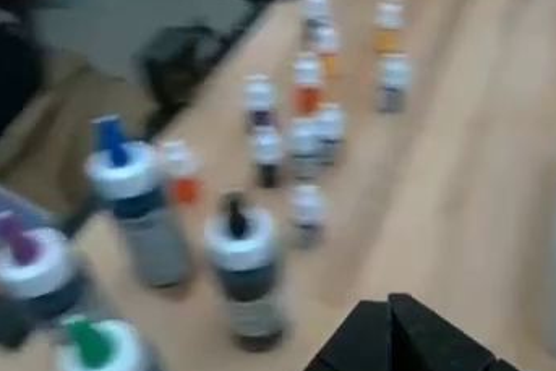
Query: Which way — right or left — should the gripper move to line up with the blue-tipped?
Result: Left
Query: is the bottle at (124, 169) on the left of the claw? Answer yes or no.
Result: Yes
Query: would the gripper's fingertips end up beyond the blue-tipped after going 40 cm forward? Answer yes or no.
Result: Yes
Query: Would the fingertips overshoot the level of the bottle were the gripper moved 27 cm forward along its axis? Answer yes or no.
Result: Yes
